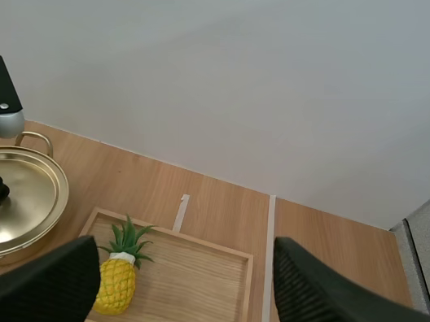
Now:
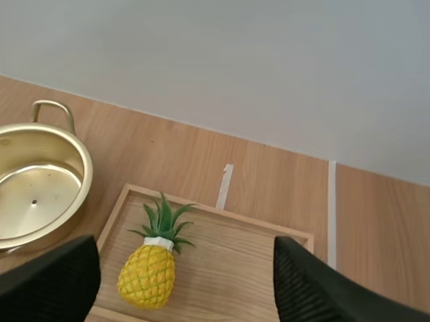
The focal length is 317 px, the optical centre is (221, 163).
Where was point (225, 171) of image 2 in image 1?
[182, 200]
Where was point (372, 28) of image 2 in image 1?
[298, 96]
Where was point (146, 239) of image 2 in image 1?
[111, 254]
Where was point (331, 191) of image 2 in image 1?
[271, 220]
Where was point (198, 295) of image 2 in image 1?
[153, 304]
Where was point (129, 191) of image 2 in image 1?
[98, 213]
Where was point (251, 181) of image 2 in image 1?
[204, 209]
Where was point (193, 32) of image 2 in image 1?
[162, 86]
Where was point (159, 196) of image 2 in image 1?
[124, 218]
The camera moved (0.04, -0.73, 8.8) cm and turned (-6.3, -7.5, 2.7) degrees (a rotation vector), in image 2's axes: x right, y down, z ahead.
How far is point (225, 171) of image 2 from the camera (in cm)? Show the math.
Match in image 1: (182, 200)
Lens distortion: small
Without the rotation = (182, 200) rotated by (6.3, 7.5, -2.7) degrees = (225, 166)
Disparity in y = 166 - 171 = -5 px, too small to triangulate
Estimated depth ≈ 48.2 cm
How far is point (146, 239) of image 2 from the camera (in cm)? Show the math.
Match in image 1: (111, 254)
Lens distortion: small
Without the rotation = (111, 254) rotated by (6.3, 7.5, -2.7) degrees = (161, 219)
Disparity in y = 219 - 239 = -20 px
Pixels from centre = 219 - 163 = 56 px
Depth = (focal length * move down - pixels from centre * move ahead) / disparity = (317 * (-0.73) - 56 * 8.8) / (-20) = (-231.41 - 492.8) / (-20) = -724.21 / (-20) = 36.2 cm
